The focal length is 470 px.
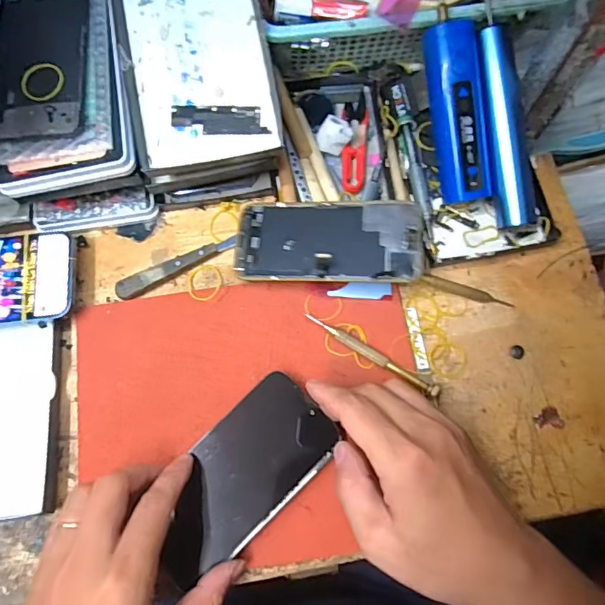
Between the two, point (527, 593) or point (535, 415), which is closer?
point (527, 593)

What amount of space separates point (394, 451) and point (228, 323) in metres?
0.171

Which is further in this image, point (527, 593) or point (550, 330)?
point (550, 330)

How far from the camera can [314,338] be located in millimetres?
366

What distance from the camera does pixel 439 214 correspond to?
1.296 feet

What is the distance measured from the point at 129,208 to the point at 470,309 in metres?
0.287

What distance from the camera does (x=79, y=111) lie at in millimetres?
333

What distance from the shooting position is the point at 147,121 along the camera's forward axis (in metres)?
0.350

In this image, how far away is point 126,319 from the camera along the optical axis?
37.4 cm

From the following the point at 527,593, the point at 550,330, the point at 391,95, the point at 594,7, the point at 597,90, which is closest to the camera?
the point at 527,593

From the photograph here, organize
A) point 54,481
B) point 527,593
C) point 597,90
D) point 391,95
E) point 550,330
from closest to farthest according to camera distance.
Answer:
point 527,593 < point 54,481 < point 550,330 < point 391,95 < point 597,90

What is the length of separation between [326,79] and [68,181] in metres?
0.236

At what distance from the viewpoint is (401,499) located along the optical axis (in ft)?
0.823

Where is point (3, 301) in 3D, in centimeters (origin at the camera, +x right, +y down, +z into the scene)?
(-22.4, -0.1, 35.5)

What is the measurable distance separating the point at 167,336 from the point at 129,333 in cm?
3.0

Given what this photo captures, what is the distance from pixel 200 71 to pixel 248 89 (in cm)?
3.9

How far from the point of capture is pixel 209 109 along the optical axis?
352 millimetres

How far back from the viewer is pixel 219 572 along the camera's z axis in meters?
0.301

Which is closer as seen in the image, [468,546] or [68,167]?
[468,546]

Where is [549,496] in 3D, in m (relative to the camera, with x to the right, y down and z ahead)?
(0.175, 0.138, 0.336)

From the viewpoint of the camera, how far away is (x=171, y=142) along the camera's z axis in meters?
0.351

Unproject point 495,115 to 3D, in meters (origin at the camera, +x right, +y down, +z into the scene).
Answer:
(0.148, -0.144, 0.363)

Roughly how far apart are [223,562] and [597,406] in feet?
0.948
